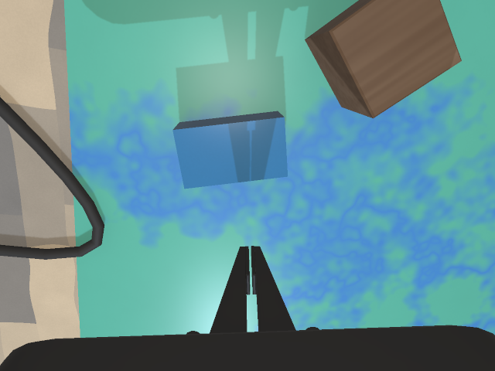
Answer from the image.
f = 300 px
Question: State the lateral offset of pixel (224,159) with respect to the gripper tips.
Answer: 1.2 centimeters left.

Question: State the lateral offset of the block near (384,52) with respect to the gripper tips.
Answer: 5.1 centimeters right.

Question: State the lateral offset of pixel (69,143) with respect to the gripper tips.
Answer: 9.6 centimeters left.

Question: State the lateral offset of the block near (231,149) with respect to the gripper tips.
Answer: 0.9 centimeters left.

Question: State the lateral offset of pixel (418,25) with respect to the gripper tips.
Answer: 6.3 centimeters right.

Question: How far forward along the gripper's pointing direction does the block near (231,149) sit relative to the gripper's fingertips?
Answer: 2.1 centimeters.

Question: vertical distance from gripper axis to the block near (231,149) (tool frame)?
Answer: 4.6 centimeters up.

